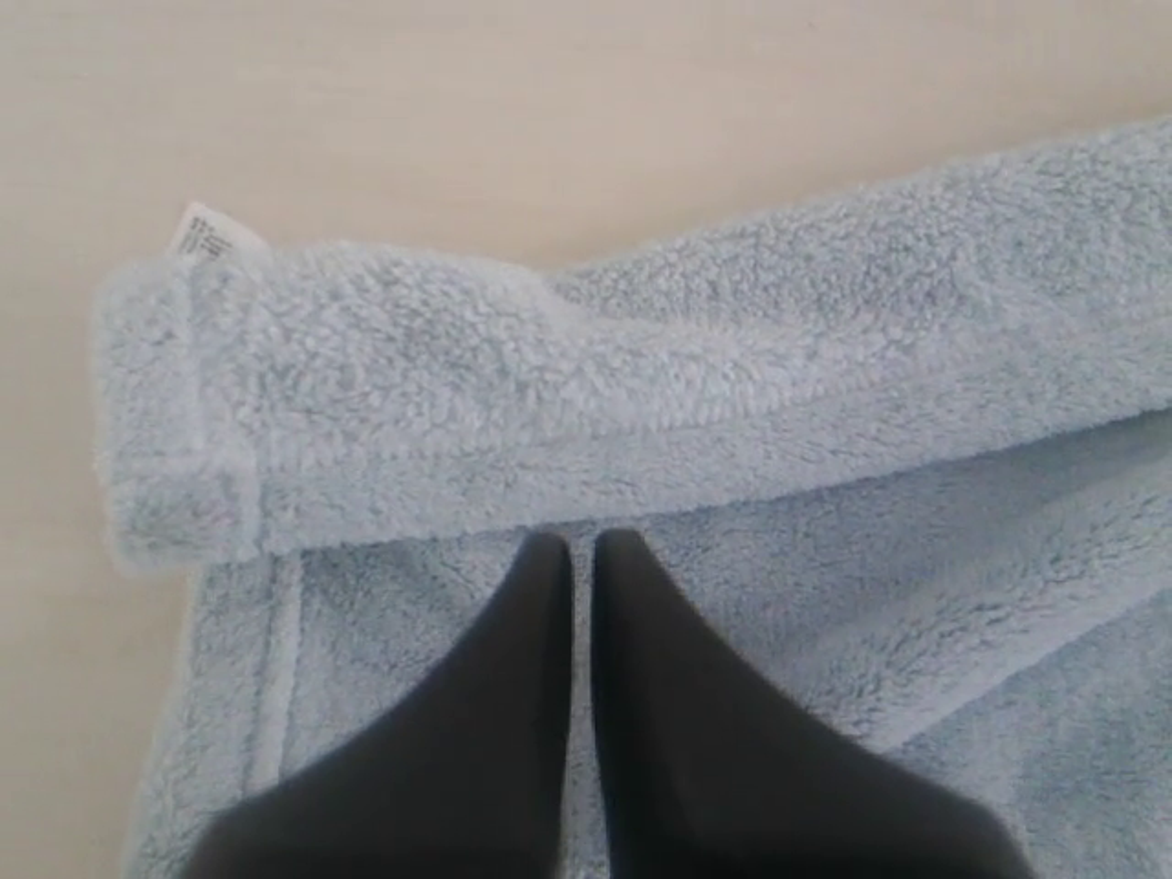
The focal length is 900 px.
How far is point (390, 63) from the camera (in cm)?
19.2
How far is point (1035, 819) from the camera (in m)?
0.170
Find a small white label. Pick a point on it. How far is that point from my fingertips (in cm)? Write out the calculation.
Where the fingertips would meet: at (595, 639), depth ~ 12.0 cm
Small white label: at (209, 233), depth ~ 18.9 cm
Forward = object depth - fingertip depth = 18.9 - 12.0 = 6.9 cm
Right of the fingertips ~ -7.9 cm
Down from the fingertips ~ -6.6 cm
Total distance = sqrt(forward**2 + right**2 + down**2) = sqrt(6.9**2 + (-7.9)**2 + (-6.6)**2) = 12.4 cm
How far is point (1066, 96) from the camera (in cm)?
18.6
